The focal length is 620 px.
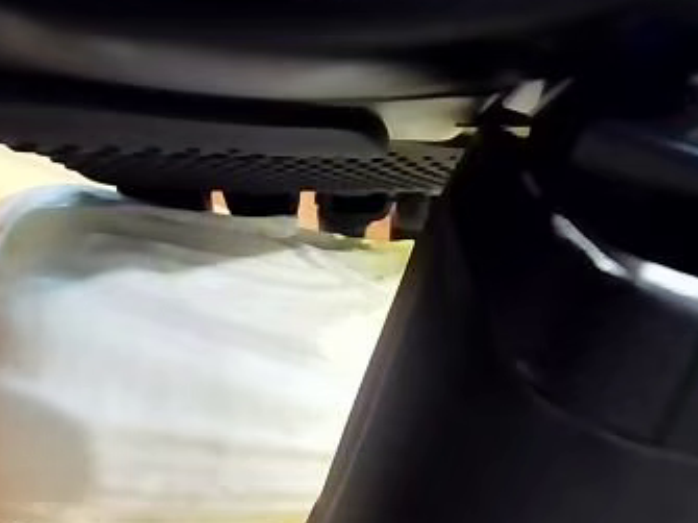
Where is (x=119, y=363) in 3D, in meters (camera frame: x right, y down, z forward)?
(-0.037, 0.016, 0.096)

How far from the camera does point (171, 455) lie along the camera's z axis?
0.329ft

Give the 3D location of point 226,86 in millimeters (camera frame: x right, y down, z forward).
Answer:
(-11, -15, 54)

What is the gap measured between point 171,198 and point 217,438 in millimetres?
45

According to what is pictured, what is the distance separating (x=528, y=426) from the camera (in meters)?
0.045

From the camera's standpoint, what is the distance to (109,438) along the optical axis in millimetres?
96

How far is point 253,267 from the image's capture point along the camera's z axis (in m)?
0.109

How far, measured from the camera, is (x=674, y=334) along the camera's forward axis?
4.3 centimetres

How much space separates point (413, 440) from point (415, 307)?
0.037 feet

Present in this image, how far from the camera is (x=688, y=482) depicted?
0.145 ft

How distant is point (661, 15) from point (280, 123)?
32 mm

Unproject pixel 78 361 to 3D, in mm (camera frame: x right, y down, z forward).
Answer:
(-43, 16, 94)

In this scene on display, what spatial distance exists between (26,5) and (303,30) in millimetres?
21

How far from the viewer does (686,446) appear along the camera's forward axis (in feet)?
0.143

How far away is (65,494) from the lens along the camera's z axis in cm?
9.8

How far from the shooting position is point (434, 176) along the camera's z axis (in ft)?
0.277

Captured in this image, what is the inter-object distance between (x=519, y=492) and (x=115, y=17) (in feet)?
0.153
